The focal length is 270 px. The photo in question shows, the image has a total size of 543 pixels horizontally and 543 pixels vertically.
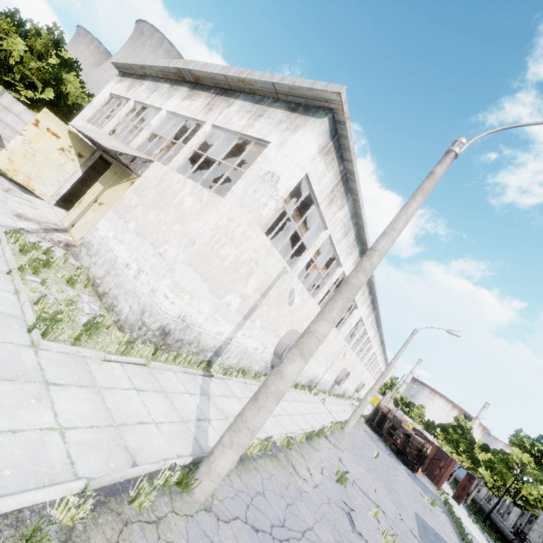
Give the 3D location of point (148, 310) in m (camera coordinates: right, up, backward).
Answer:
(-3.77, -1.19, -8.35)

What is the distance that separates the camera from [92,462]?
4105 mm

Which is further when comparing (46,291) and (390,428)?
(390,428)

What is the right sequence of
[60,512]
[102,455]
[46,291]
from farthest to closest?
1. [46,291]
2. [102,455]
3. [60,512]

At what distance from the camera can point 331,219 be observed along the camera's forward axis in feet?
40.8

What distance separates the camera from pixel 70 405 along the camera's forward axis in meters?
4.75

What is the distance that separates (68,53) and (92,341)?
25495 mm

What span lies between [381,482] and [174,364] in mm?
13129

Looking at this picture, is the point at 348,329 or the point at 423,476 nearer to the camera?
the point at 348,329

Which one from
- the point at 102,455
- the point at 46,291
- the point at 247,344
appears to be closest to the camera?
the point at 102,455

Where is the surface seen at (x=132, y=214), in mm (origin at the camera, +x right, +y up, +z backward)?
(-5596, 2310, -10953)

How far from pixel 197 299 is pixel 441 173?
24.4ft

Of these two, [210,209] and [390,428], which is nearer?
[210,209]

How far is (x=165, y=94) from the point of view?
14680 millimetres

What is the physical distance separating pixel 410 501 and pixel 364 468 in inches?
148

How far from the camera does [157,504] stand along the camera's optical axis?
426cm

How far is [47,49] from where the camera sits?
19.0 m

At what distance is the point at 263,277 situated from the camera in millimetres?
10867

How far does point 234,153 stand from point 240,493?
1804cm

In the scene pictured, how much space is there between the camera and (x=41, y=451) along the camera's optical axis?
3.73 m

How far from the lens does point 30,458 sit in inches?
140

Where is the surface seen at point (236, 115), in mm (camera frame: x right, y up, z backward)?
(-1438, 6357, -11086)

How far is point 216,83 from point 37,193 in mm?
11040
